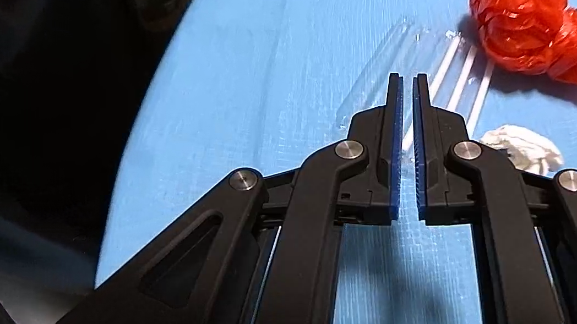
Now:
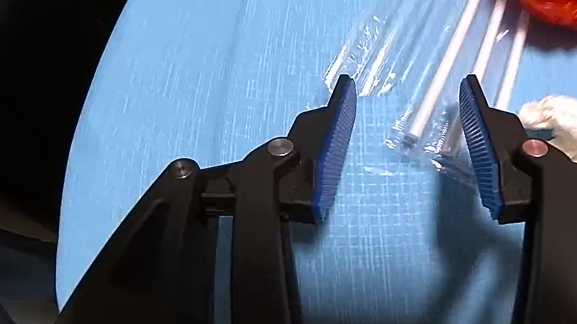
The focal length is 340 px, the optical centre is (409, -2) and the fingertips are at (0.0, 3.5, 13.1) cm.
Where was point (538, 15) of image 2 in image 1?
[501, 64]
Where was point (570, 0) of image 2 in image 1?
[523, 53]
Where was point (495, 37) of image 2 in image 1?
[466, 82]
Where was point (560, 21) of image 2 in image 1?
[518, 69]
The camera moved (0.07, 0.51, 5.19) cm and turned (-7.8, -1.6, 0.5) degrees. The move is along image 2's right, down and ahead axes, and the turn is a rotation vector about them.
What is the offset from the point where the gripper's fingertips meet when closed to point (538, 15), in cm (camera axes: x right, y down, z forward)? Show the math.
Same point in image 1: (501, 64)
Lens distortion: too large to triangulate
Depth ≈ 15.6 cm
Right of the camera ≈ 6.3 cm
Down from the camera ≈ 0.8 cm
Offset = (right, down, depth) − fingertips = (6.3, 0.8, 15.6) − (0.0, 3.5, 13.1) = (6.3, -2.7, 2.5) cm
Is that point where the fingertips would close? no
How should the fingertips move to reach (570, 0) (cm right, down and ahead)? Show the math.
Same point in image 1: (523, 53)
Lens distortion: too large to triangulate
Depth ≈ 14.7 cm
Right of the camera ≈ 7.6 cm
Down from the camera ≈ 0.1 cm
Offset = (right, down, depth) − fingertips = (7.6, 0.1, 14.7) − (0.0, 3.5, 13.1) = (7.6, -3.4, 1.6) cm
Is that point where the fingertips would close? no
